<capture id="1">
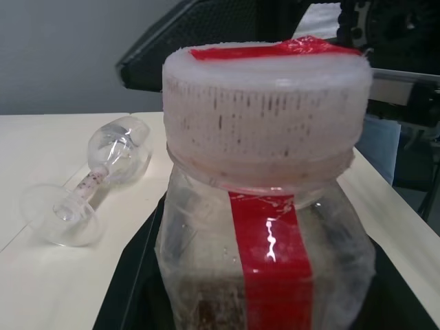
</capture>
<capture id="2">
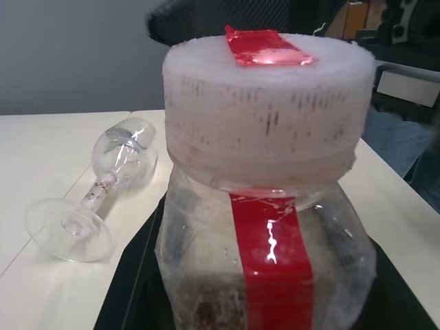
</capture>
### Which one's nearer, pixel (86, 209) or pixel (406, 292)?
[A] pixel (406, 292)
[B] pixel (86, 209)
A

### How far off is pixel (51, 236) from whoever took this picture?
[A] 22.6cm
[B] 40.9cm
A

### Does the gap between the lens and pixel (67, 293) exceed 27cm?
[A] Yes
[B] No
B

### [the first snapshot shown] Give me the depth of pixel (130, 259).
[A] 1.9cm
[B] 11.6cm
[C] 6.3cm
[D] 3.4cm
C

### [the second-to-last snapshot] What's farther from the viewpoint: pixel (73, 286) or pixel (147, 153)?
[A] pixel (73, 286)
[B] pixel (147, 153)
B

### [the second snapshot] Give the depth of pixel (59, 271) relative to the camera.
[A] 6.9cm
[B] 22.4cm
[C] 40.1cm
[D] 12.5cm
B

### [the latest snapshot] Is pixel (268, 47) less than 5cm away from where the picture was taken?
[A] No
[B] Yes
A

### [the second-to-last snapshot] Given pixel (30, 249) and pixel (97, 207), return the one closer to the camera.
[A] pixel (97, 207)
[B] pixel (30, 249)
B

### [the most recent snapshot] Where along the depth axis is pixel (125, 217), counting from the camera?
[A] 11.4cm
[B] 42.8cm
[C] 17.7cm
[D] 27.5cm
D

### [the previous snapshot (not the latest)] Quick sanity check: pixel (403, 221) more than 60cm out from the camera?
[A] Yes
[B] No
B

